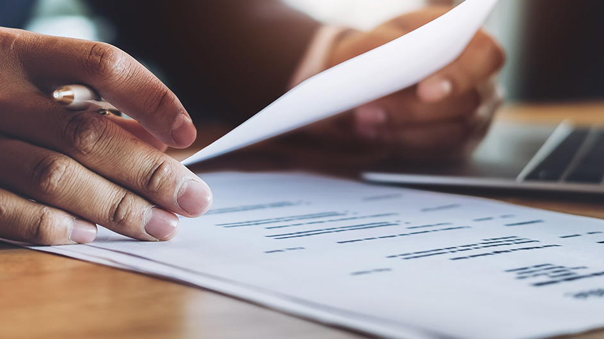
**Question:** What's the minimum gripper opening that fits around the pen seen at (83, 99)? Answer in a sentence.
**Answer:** The estimated width of the pen seen at (83, 99) is 1.0 centimetres.

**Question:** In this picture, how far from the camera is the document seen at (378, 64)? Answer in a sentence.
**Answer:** From the look of it, the document seen at (378, 64) is 46.6 centimetres from the camera.

